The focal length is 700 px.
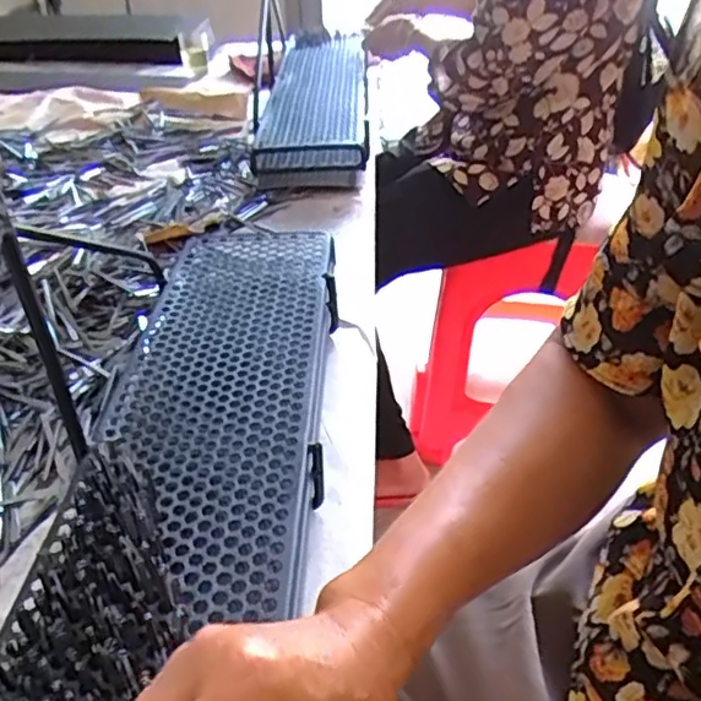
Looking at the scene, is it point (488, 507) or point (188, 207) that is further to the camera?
point (188, 207)

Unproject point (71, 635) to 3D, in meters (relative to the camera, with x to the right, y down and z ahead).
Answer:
(-0.137, 0.140, 0.344)

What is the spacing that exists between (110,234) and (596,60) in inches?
26.79

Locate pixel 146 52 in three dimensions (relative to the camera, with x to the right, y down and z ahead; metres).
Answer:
(-0.415, -0.607, 1.420)

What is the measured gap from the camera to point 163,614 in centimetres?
35.6

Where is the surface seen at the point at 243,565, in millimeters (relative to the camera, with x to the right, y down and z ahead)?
(-58, 116, 375)

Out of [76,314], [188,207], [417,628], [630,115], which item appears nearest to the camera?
[417,628]

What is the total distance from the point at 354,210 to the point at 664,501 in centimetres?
67.0

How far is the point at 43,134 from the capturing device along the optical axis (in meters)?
1.129

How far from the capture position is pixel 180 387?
0.504 metres

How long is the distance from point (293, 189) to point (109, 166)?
0.303 metres

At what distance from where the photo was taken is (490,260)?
3.549ft

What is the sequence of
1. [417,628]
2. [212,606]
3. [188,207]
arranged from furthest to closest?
1. [188,207]
2. [212,606]
3. [417,628]

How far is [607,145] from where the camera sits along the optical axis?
1039 millimetres

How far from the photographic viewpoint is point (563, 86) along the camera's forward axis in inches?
38.15

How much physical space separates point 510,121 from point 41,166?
27.13 inches

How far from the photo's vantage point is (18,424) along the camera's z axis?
21.63 inches

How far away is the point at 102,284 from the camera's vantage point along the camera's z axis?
689 mm

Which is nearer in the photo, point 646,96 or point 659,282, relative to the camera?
point 659,282

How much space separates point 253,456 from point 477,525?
0.540 feet

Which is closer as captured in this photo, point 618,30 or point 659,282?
point 659,282

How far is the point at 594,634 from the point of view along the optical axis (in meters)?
0.387

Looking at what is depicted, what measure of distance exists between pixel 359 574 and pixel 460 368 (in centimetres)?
94.7
